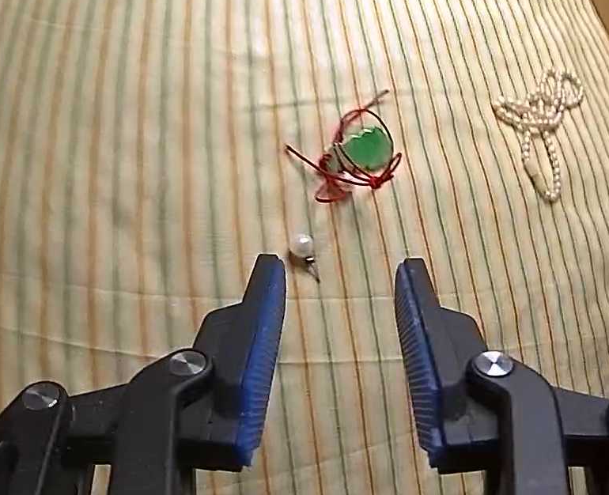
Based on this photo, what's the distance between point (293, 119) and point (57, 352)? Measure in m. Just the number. 0.130
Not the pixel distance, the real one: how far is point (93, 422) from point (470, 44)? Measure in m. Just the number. 0.243
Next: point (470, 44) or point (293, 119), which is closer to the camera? point (293, 119)
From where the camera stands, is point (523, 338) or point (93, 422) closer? point (93, 422)
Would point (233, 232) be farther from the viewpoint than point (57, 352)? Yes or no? yes
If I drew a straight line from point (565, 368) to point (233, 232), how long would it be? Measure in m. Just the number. 0.156
